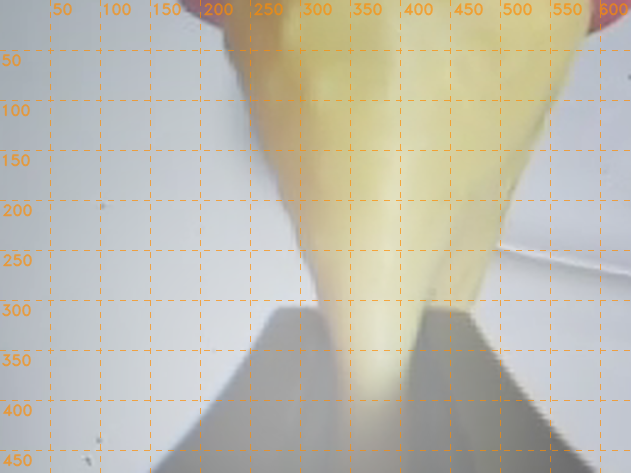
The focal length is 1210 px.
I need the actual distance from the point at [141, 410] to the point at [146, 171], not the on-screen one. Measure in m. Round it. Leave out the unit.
0.08
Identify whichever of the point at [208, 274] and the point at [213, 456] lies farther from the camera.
point at [208, 274]
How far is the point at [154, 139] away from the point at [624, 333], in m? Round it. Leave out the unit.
0.16
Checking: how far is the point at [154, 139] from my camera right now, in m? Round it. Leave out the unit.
0.39
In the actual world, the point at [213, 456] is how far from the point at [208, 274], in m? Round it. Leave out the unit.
0.28
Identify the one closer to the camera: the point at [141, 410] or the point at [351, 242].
point at [351, 242]
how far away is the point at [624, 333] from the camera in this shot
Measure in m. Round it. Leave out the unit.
0.36
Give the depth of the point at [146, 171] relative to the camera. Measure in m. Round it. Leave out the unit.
0.38
